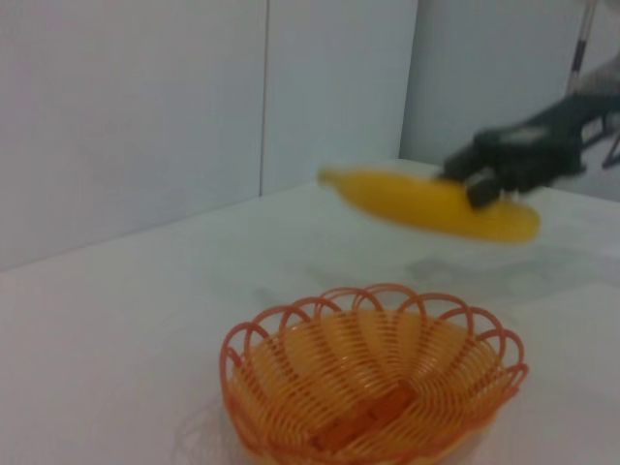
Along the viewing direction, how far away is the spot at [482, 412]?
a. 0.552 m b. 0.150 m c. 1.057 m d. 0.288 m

d.

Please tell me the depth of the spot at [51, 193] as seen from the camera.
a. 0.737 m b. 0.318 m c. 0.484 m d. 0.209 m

c.

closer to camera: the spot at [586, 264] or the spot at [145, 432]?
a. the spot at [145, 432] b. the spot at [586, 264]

a.

